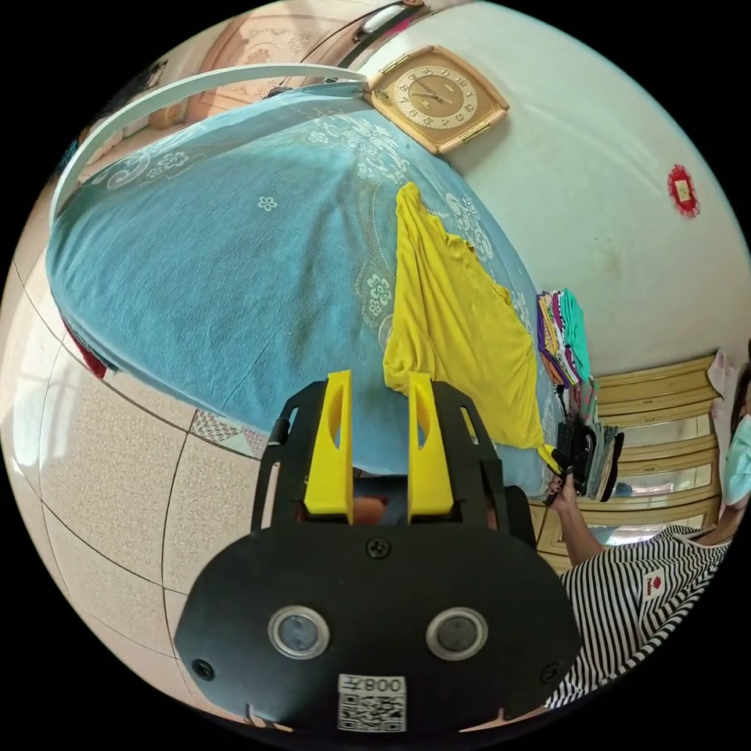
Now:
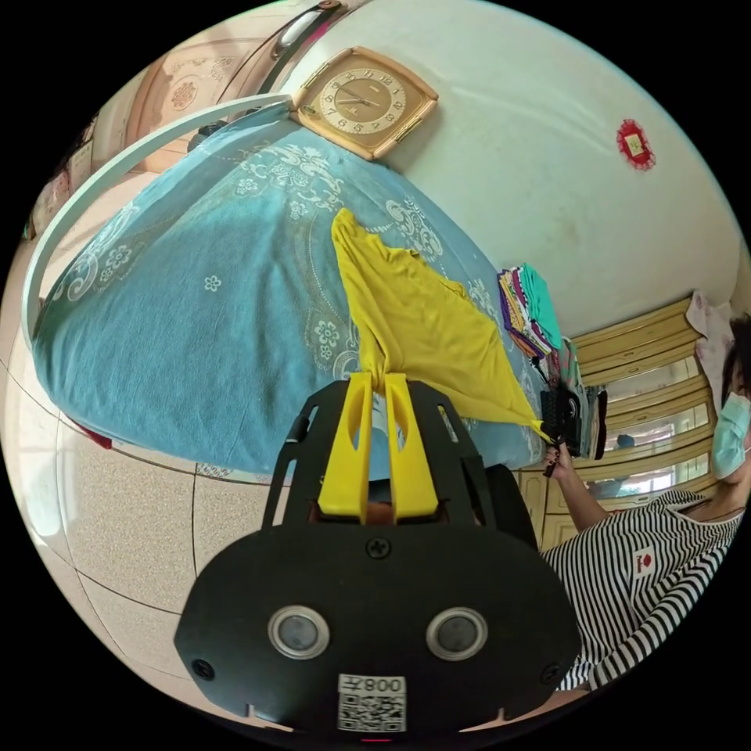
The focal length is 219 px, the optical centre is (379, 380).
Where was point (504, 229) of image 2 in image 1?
[551, 251]
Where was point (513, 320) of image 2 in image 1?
[547, 342]
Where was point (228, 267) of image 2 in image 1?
[288, 194]
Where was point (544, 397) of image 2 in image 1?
[562, 429]
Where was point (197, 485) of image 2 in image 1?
[187, 444]
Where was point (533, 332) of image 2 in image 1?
[565, 358]
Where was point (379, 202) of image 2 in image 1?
[440, 191]
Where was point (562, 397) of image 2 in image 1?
[579, 432]
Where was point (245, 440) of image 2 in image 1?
[258, 378]
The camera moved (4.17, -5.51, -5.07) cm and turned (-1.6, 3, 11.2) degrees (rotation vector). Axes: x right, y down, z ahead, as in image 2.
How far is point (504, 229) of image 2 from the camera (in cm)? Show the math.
In image 1: (551, 251)
Lens distortion: too large to triangulate
Estimated depth ~ 86.0 cm
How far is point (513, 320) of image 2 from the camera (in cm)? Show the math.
In image 1: (547, 342)
Lens distortion: too large to triangulate
Estimated depth ~ 89.6 cm
